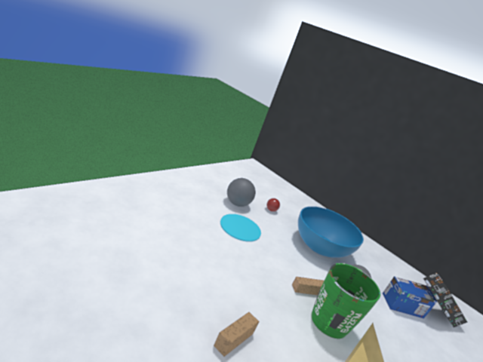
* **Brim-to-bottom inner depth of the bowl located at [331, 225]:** 0.057m
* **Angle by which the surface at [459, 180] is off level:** 90 degrees
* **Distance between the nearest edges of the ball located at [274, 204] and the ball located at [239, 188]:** 0.043m
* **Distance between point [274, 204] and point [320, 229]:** 0.128m
